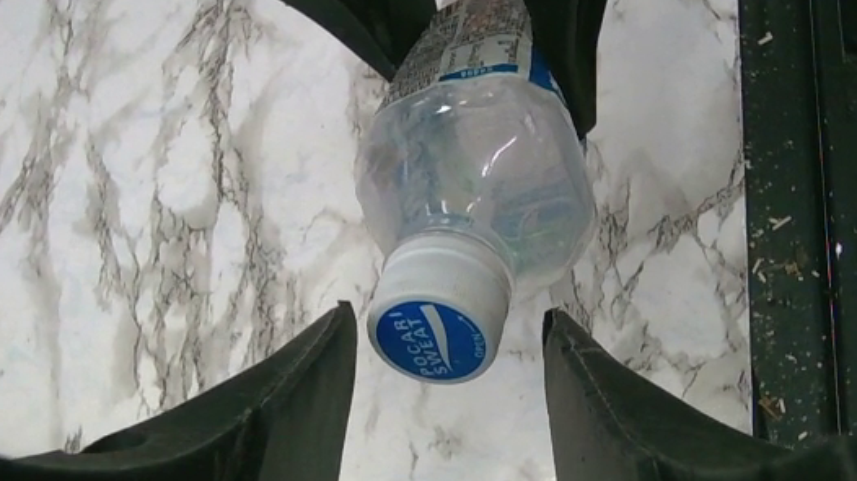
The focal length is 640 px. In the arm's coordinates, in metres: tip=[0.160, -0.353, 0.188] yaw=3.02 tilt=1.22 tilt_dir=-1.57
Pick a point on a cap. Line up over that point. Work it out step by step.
Cap: at (442, 300)
Going straight down, the gripper lands at: (449, 327)
Offset right in the image: about 0.005 m
Offset up in the image: about 0.003 m
Image right, in the arm's axes = (cos(yaw), sin(yaw)) = (cos(3.02), sin(3.02)) = (-0.993, 0.121)
Image up, in the arm's axes = (-sin(yaw), cos(yaw)) = (-0.121, -0.993)
Move = offset right * image right + offset up * image up = 0.005 * (-0.993, 0.121) + 0.003 * (-0.121, -0.993) = (-0.005, -0.002) m
New position = tip + move = (0.160, -0.353) + (-0.005, -0.002) = (0.155, -0.355) m
Distance to move = sqrt((-0.005)^2 + (-0.002)^2) = 0.005 m
Already lined up (within 0.02 m)? 0.005 < 0.02, so yes
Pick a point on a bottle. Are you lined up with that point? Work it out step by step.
Bottle: at (474, 191)
Going straight down, the gripper lands at: (449, 327)
Offset right in the image: about 0.007 m
Offset up in the image: about 0.032 m
Image right, in the arm's axes = (cos(yaw), sin(yaw)) = (cos(3.02), sin(3.02)) = (-0.993, 0.121)
Image up, in the arm's axes = (-sin(yaw), cos(yaw)) = (-0.121, -0.993)
Move = offset right * image right + offset up * image up = 0.007 * (-0.993, 0.121) + 0.032 * (-0.121, -0.993) = (-0.011, -0.031) m
New position = tip + move = (0.160, -0.353) + (-0.011, -0.031) = (0.149, -0.384) m
Distance to move = sqrt((-0.011)^2 + (-0.031)^2) = 0.033 m
Lined up (within 0.02 m)? 0.033 >= 0.02, so no
